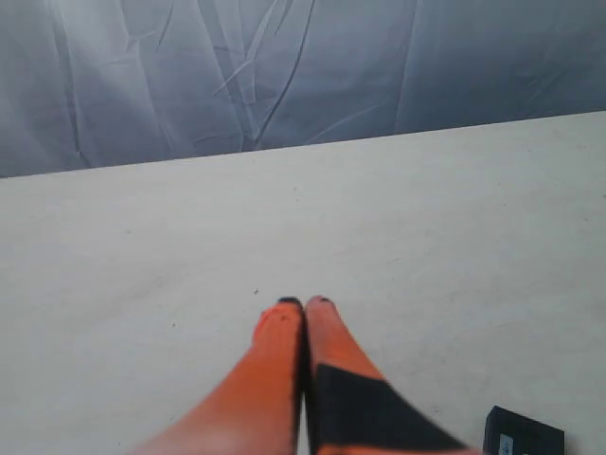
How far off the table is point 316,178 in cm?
0.0 centimetres.
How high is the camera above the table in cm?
39.6 centimetres.
